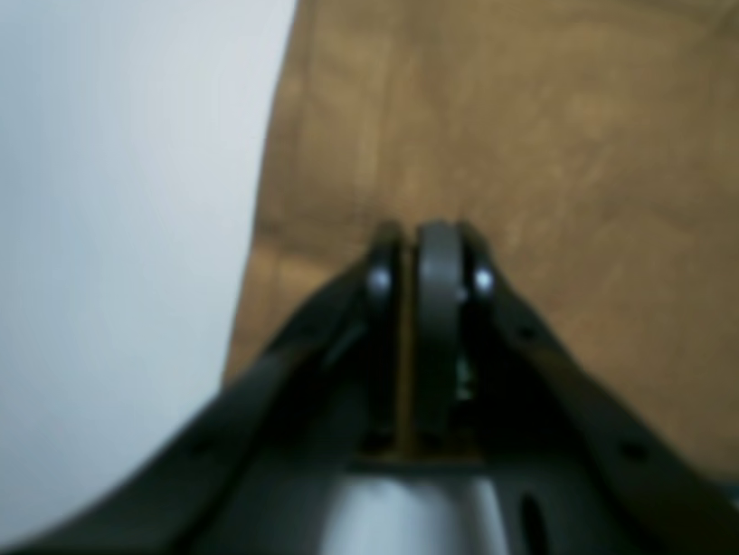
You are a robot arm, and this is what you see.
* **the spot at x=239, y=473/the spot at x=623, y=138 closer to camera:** the spot at x=239, y=473
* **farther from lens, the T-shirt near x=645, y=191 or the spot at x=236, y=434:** the T-shirt near x=645, y=191
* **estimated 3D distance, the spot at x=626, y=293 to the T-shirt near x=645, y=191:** 3 centimeters
